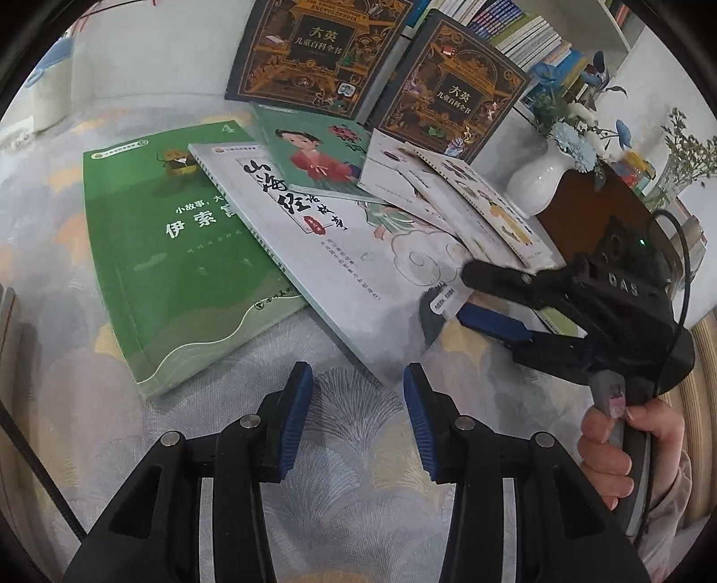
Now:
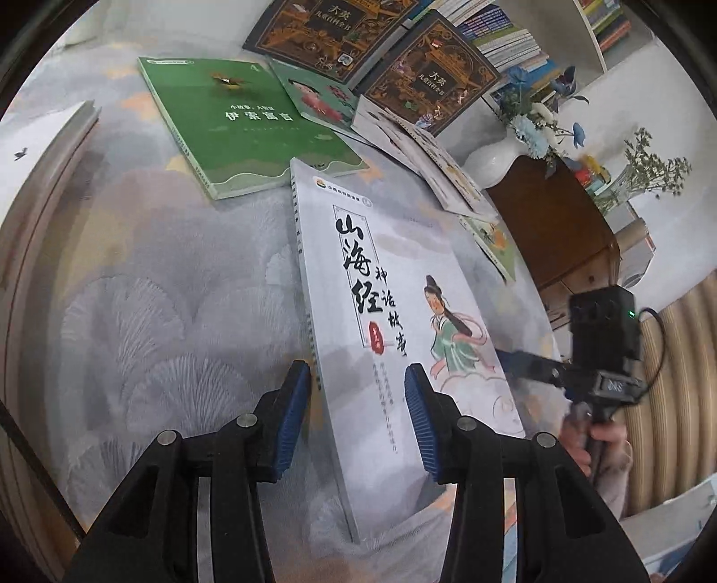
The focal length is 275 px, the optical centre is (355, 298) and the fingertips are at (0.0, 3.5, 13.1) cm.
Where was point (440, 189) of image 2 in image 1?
[484, 253]
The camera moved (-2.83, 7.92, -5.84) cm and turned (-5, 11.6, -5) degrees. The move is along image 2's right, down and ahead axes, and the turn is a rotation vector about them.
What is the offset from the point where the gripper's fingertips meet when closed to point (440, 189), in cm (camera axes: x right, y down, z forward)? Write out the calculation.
In image 1: (484, 253)
Lens distortion: too large to triangulate
Depth ~ 30.2 cm
Right of the camera ~ 10.2 cm
Down from the camera ~ -13.0 cm
Offset = (right, down, depth) - fingertips = (10.2, -13.0, 30.2) - (0.0, 3.5, 13.1) = (10.2, -16.5, 17.1) cm
Would closing now pinch that exact spot? no
